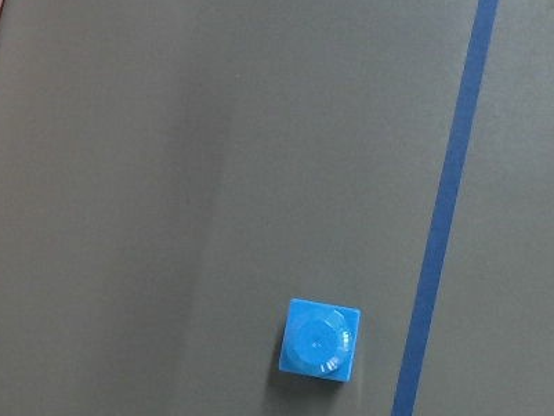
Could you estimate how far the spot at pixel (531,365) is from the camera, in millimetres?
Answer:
296mm
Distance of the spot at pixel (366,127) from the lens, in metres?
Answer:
0.324m
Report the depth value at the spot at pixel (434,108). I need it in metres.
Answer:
0.321m
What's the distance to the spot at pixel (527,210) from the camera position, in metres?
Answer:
0.307m
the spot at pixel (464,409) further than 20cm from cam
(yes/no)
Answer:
Yes
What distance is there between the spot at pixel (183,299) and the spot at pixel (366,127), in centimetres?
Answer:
12.6cm
